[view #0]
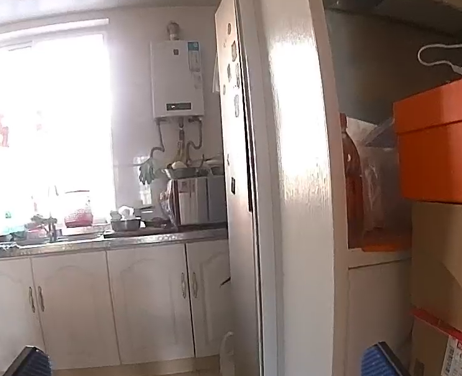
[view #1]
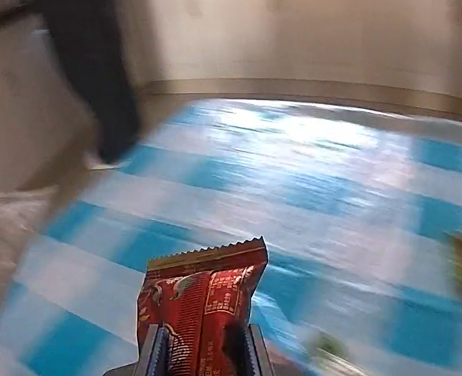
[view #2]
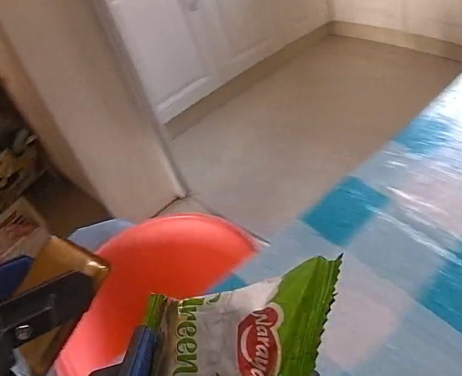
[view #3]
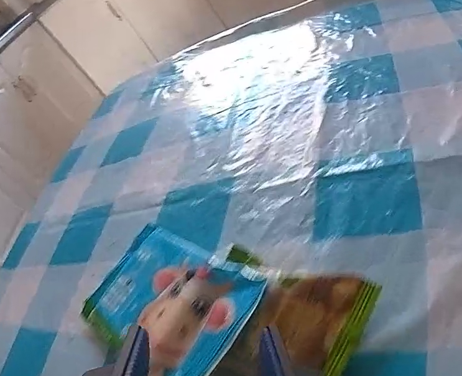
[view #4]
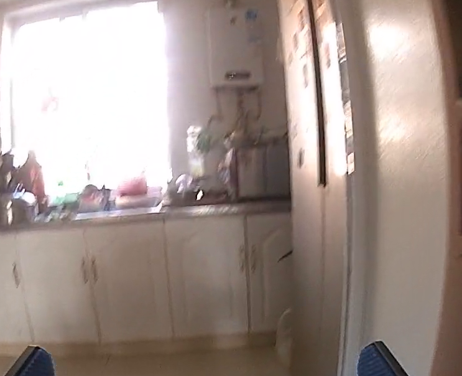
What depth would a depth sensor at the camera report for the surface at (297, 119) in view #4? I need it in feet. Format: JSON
{"answer_ft": 5}
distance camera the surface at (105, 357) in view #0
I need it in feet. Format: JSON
{"answer_ft": 6}
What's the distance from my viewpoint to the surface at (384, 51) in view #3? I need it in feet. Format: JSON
{"answer_ft": 1}
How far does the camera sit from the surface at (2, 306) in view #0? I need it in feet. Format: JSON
{"answer_ft": 6}
